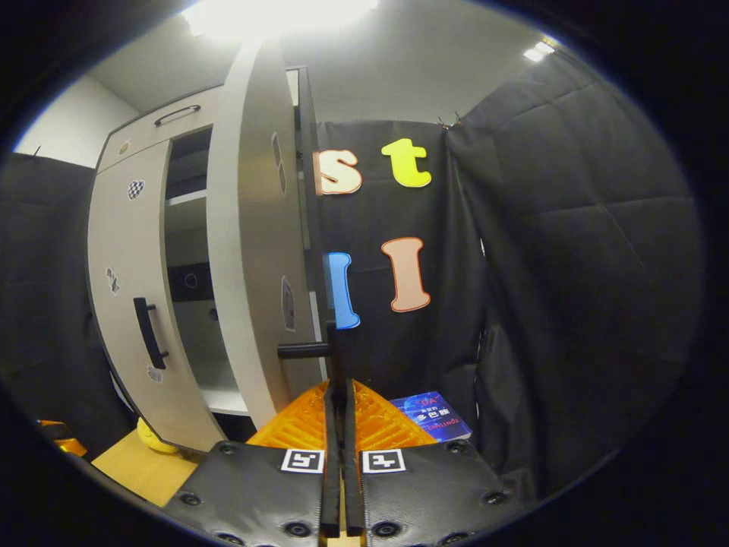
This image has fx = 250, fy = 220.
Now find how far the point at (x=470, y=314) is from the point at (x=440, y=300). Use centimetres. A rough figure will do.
14

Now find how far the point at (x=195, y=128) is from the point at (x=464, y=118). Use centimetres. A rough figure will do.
103

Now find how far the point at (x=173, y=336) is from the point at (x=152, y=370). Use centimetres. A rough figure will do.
12

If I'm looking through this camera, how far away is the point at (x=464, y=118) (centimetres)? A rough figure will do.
80

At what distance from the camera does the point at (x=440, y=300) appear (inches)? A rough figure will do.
37

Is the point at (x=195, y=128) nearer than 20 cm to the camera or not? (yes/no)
no

